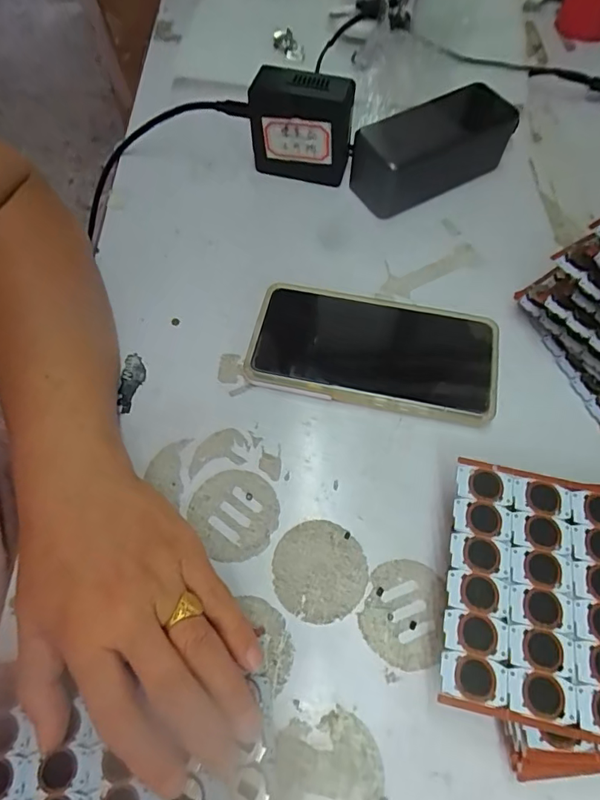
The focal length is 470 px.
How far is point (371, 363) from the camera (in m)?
0.320
